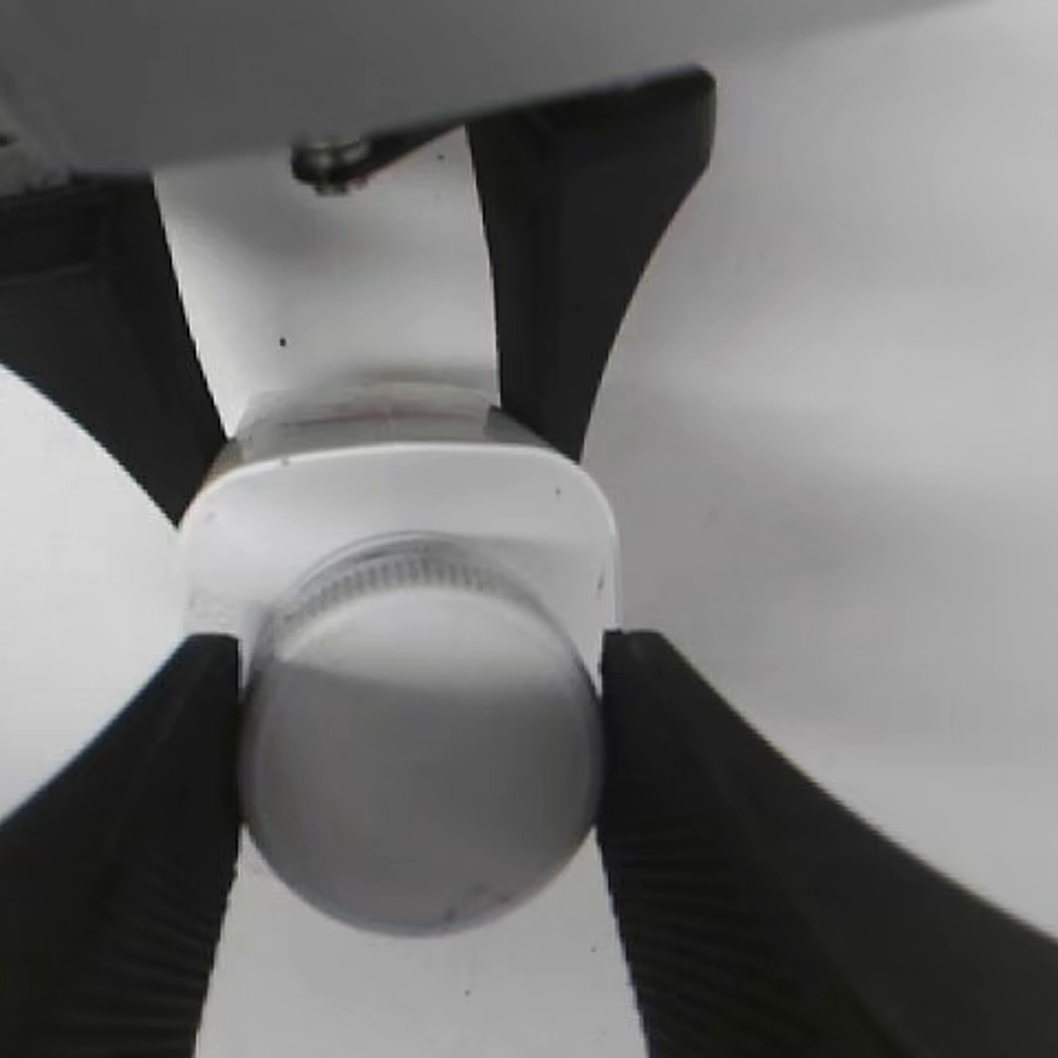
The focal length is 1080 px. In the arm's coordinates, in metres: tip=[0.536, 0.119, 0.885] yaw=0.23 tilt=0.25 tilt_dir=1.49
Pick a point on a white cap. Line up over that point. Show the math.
White cap: at (422, 770)
Where the gripper would land: (424, 716)
Offset right in the image: about -0.001 m
Offset up in the image: about 0.000 m
Image right, in the arm's axes = (cos(yaw), sin(yaw)) = (cos(0.23), sin(0.23)) = (0.974, 0.228)
Image up, in the arm's axes = (-sin(yaw), cos(yaw)) = (-0.228, 0.974)
Move = offset right * image right + offset up * image up = -0.001 * (0.974, 0.228) + 0.000 * (-0.228, 0.974) = (-0.001, 0.000) m
Target = tip + move = (0.536, 0.119) + (-0.001, 0.000) = (0.535, 0.119) m
Distance to move = sqrt((-0.001)^2 + 0.000^2) = 0.001 m
Lined up to begin with (within 0.02 m)? 0.001 < 0.02, so yes
